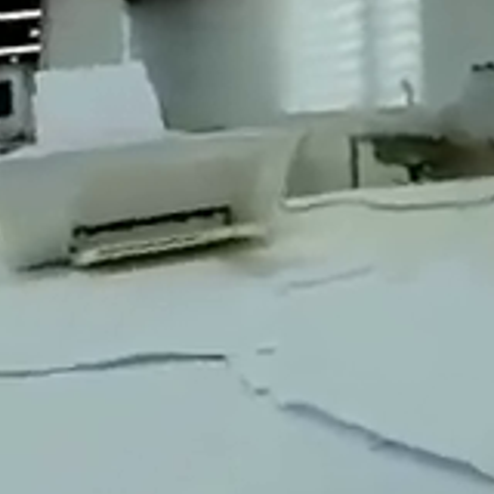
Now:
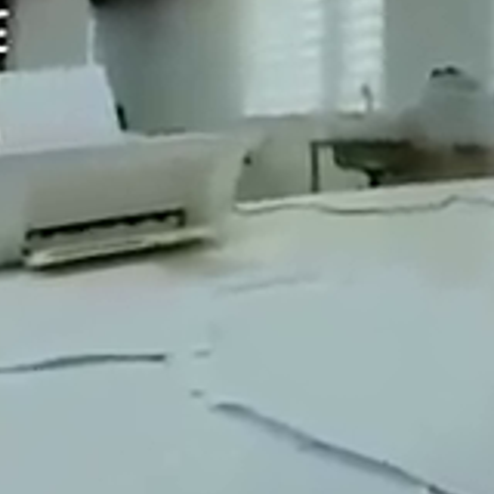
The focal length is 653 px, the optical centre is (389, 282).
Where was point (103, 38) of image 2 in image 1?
[138, 36]
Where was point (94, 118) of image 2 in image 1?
[136, 116]
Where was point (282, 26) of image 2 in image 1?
[319, 22]
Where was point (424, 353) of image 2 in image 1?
[486, 349]
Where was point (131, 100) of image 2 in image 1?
[170, 98]
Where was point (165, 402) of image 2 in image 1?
[226, 402]
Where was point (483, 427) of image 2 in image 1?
out of view
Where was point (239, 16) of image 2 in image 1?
[275, 13]
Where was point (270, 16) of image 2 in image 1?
[306, 13]
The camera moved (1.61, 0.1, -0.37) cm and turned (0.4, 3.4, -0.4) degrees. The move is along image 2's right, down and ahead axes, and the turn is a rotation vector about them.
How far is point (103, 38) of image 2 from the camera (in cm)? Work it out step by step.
In image 1: (138, 36)
Lens distortion: too large to triangulate
Estimated depth ≈ 687.4 cm
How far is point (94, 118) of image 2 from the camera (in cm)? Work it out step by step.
In image 1: (136, 116)
Lens distortion: too large to triangulate
Estimated depth ≈ 102.6 cm
